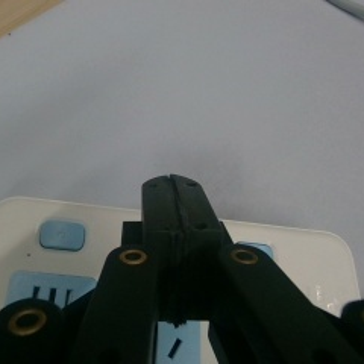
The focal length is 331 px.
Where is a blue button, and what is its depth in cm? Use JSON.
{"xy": [62, 234], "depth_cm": 13.6}
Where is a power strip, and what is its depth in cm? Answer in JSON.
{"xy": [302, 254], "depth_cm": 15.2}
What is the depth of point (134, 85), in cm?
21.0
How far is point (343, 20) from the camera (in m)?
0.26
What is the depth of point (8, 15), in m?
0.24
